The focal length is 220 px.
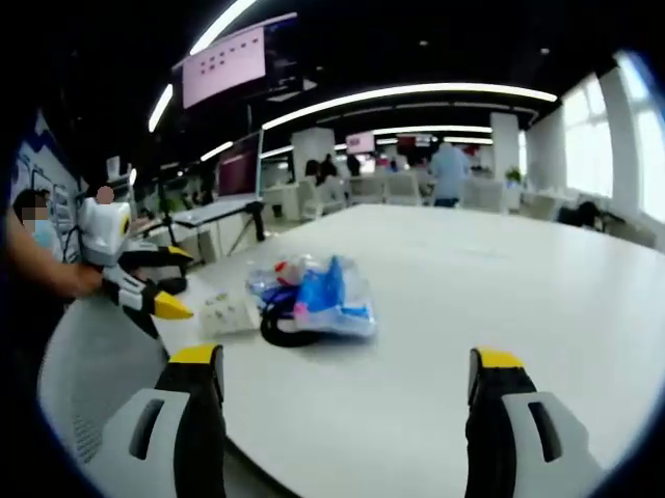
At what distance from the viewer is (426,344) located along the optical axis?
0.811 feet

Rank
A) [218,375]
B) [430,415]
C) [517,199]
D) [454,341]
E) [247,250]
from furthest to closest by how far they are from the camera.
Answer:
1. [517,199]
2. [247,250]
3. [454,341]
4. [430,415]
5. [218,375]

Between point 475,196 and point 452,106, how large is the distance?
3.907 meters

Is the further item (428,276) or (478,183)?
(478,183)

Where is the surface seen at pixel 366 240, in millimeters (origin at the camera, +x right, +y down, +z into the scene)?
(73, -37, 658)

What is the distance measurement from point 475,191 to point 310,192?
1926mm

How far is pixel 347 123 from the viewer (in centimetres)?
502.6

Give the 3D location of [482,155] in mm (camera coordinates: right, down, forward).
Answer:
(3708, -2571, 4519)

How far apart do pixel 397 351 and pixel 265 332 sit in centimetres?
18.3

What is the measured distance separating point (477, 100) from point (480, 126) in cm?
103.4

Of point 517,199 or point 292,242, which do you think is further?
point 517,199

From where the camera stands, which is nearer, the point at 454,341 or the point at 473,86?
the point at 454,341

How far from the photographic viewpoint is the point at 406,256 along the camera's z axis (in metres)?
0.515

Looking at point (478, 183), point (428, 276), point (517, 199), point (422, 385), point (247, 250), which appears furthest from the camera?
point (517, 199)

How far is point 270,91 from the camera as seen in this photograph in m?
0.571

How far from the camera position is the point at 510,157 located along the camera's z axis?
397.7 centimetres

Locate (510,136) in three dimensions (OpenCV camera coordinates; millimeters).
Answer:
(4299, -2963, 3771)

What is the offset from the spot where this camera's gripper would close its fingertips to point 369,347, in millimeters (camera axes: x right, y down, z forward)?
(23, 65, 131)

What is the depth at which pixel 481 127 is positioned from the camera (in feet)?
13.884

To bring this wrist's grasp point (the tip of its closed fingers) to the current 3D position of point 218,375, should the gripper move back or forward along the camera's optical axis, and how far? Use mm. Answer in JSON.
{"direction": "back", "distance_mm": 47}

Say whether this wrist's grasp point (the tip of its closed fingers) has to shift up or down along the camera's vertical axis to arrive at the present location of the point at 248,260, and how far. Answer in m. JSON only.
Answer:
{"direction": "up", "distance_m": 0.031}

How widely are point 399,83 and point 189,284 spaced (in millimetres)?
4336

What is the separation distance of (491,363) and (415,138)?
3.709 meters

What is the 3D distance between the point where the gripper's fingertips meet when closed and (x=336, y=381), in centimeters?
12.1

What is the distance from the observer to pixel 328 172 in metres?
2.810

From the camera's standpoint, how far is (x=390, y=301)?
0.349 metres

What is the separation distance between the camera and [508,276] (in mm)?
363
